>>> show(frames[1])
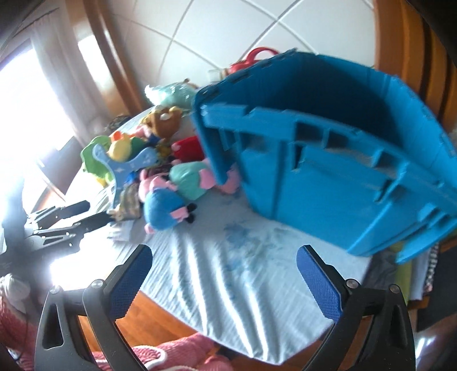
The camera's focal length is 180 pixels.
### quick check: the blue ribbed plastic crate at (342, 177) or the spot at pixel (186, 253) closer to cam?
the blue ribbed plastic crate at (342, 177)

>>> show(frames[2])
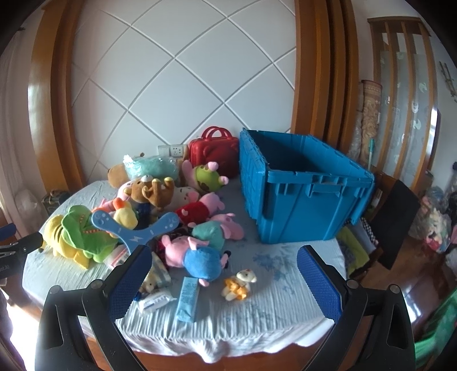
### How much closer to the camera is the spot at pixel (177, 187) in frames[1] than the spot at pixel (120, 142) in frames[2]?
50.3 cm

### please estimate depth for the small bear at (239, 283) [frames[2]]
42.2 cm

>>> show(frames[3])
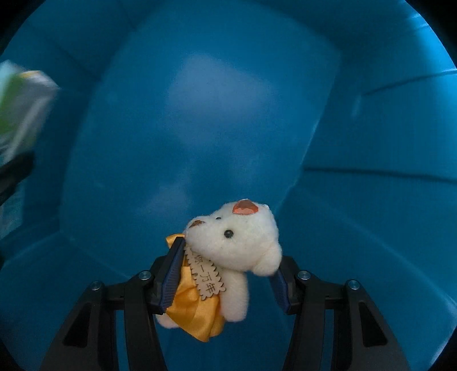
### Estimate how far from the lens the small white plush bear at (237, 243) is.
8.8 cm

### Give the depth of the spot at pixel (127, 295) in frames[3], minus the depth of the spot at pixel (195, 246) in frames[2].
-39.4 cm

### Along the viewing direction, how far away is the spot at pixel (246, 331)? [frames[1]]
25.9 cm

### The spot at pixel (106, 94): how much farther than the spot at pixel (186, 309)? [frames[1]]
69.7 cm

